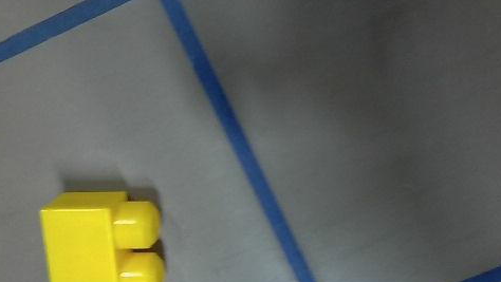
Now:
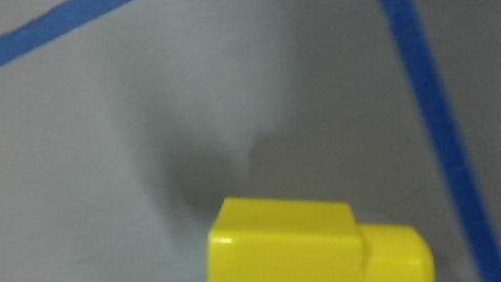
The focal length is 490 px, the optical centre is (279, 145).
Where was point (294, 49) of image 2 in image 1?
[138, 75]
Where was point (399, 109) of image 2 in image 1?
[206, 113]
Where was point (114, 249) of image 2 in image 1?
[27, 205]
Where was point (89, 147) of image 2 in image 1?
[7, 138]
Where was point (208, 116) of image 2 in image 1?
[86, 118]
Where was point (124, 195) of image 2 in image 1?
[32, 169]
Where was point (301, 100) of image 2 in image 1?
[145, 108]
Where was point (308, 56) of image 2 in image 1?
[147, 80]
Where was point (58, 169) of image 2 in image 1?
out of view
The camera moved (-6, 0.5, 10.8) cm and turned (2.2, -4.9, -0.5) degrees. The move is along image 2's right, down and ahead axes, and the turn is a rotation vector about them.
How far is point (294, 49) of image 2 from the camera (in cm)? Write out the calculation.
Match in image 1: (138, 75)
Lens distortion: small
Without the rotation = (138, 75) rotated by (-2.2, 4.9, 0.5) degrees = (183, 94)
Shift in x = 183 - 294 = -111 px
Pixels from centre = 183 - 279 = -96 px
Depth = (focal length * move right - pixels from centre * move ahead) / shift = (490 * (-6) - (-96) * 10.8) / (-111) = (-2940 - (-1036.8)) / (-111) = -1903.2 / (-111) = 17.1 cm
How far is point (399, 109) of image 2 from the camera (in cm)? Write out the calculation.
Match in image 1: (206, 113)
Lens distortion: small
Without the rotation = (206, 113) rotated by (-2.2, 4.9, 0.5) degrees = (249, 132)
Shift in x = 249 - 399 = -150 px
Pixels from centre = 249 - 279 = -30 px
Depth = (focal length * move right - pixels from centre * move ahead) / shift = (490 * (-6) - (-30) * 10.8) / (-150) = (-2940 - (-324)) / (-150) = -2616 / (-150) = 17.4 cm
